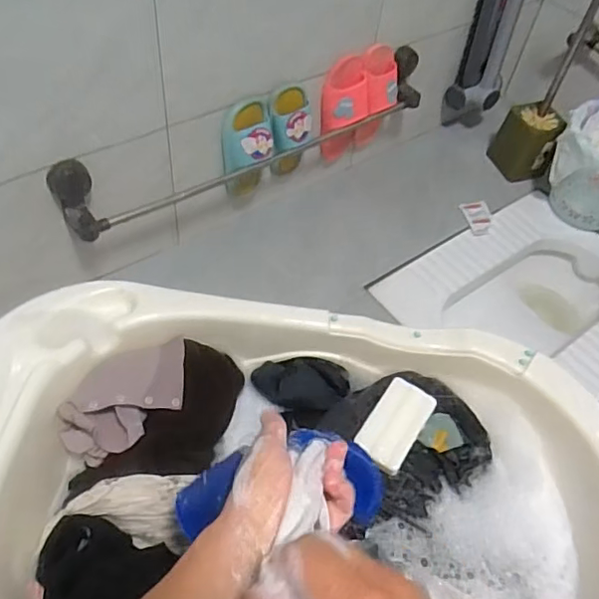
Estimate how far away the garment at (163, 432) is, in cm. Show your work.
Endpoints: (196, 341), (64, 502)
True size ≈ 27.0 cm
Size in pixels = √((196 - 64)² + (502 - 341)²) = 208 px
Focal length ≈ 570 px
Depth = focal length × true size / size in pixels = 570 × 27.0 / 208 = 74.0 cm
